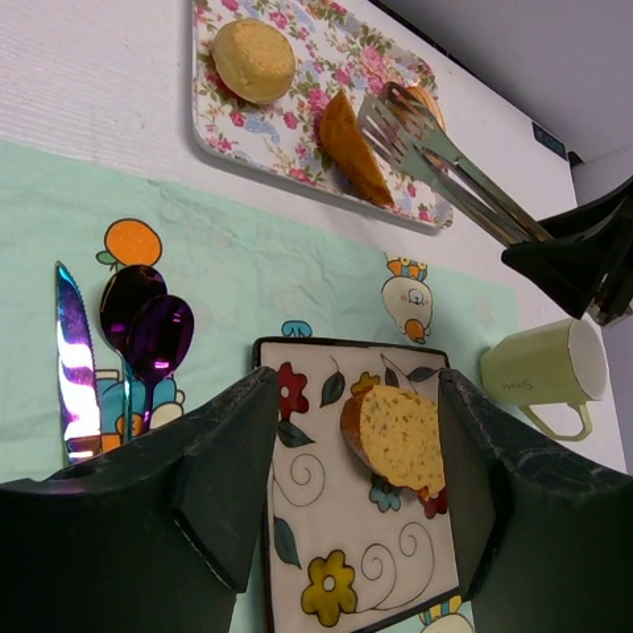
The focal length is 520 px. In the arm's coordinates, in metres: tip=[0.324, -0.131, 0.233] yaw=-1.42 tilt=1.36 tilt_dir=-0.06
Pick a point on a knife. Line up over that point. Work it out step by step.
Knife: at (75, 359)
Spot straight below the gripper: (103, 452)
Error right in the image ≈ -0.025 m
Error up in the image ≈ 0.049 m
Image right, in the arm's axes = (cos(yaw), sin(yaw)) = (cos(-1.42), sin(-1.42)) = (0.150, -0.989)
Image up, in the arm's axes = (-sin(yaw), cos(yaw)) = (0.989, 0.150)
Move = error right × image right + error up × image up = -0.025 × (0.150, -0.989) + 0.049 × (0.989, 0.150) = (0.045, 0.032) m
New position = tip + move = (0.324, -0.131) + (0.045, 0.032) = (0.369, -0.099) m
Length of the move = √(0.045² + 0.032²) = 0.055 m
Lined up to begin with (within 0.02 m)? 0.055 ≥ 0.02, so no
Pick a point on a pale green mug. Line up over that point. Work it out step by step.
Pale green mug: at (553, 363)
Spot straight below the gripper: (103, 452)
Error right in the image ≈ 0.343 m
Error up in the image ≈ 0.108 m
Image right, in the arm's axes = (cos(yaw), sin(yaw)) = (cos(-1.42), sin(-1.42)) = (0.150, -0.989)
Image up, in the arm's axes = (-sin(yaw), cos(yaw)) = (0.989, 0.150)
Move = error right × image right + error up × image up = 0.343 × (0.150, -0.989) + 0.108 × (0.989, 0.150) = (0.158, -0.323) m
New position = tip + move = (0.324, -0.131) + (0.158, -0.323) = (0.482, -0.454) m
Length of the move = √(0.158² + (-0.323)²) = 0.360 m
Lined up to begin with (within 0.02 m)? 0.360 ≥ 0.02, so no
